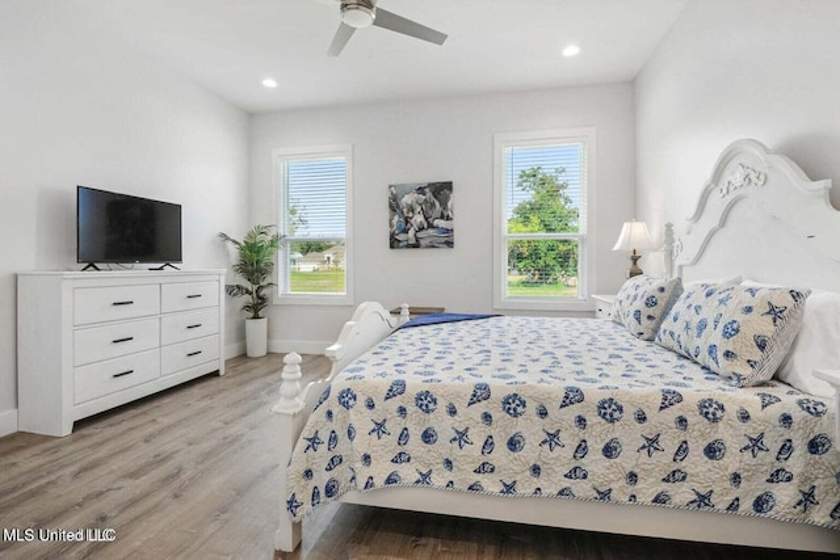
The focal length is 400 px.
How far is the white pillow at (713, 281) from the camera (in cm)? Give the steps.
Endpoints: (683, 286), (744, 279)
Physical size ≈ 31.1 cm
Size in the image = sqrt((744 - 683)^2 + (286 - 279)^2) = 61 px
Depth = focal length * physical size / size in the image = 400 * 31.1 / 61 = 203.9 cm
